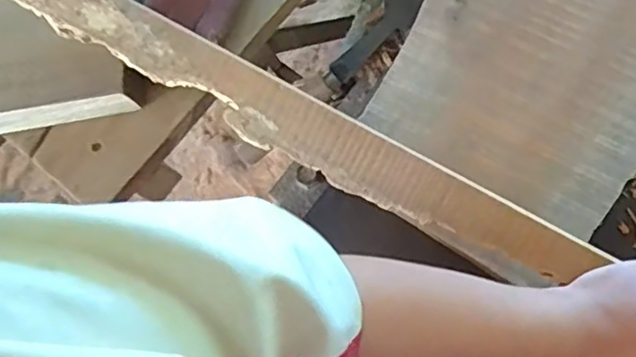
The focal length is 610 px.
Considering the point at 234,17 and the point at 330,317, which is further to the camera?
the point at 234,17

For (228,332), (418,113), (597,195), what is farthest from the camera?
(418,113)

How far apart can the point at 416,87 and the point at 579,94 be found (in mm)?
145

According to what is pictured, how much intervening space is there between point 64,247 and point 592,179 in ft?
1.293

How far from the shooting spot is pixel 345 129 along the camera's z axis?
47.5cm

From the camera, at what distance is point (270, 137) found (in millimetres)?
503

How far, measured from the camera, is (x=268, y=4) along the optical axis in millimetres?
580

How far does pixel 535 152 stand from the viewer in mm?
492

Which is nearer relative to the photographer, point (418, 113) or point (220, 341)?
point (220, 341)

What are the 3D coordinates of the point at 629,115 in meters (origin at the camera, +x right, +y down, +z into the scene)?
(0.266, -0.054, 0.479)

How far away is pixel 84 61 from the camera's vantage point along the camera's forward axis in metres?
0.583

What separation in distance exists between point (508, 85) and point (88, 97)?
359 mm

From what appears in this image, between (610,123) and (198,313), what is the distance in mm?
386

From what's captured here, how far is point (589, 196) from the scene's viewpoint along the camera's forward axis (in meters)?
0.468

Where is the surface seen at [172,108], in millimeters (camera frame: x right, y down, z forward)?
(-121, -61, 565)

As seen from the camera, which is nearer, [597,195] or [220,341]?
[220,341]

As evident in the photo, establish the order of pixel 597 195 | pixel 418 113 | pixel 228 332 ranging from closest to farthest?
pixel 228 332 < pixel 597 195 < pixel 418 113

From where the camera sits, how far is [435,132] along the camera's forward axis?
1.708ft

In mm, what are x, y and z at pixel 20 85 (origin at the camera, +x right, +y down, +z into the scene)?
(-240, -78, 566)

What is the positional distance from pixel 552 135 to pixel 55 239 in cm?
39.5

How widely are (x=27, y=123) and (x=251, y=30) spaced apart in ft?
0.686

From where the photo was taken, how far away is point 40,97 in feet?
1.840

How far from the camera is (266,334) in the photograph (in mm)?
261
